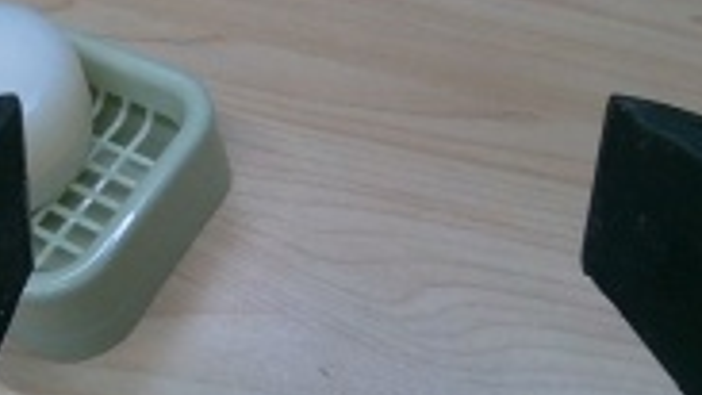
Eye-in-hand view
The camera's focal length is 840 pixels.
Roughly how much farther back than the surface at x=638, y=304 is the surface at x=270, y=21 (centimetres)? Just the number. 20.9
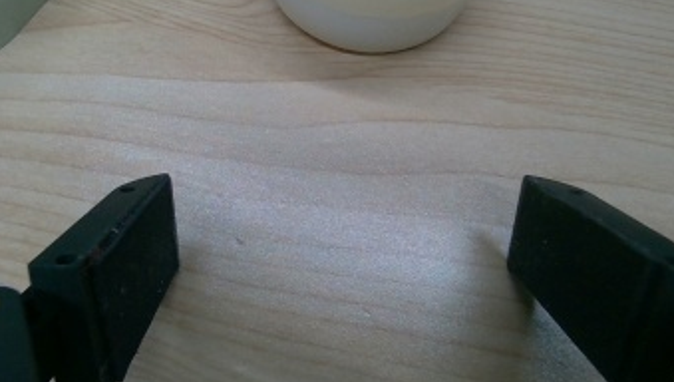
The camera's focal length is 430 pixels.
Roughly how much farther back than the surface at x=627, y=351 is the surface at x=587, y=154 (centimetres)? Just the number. 5.5
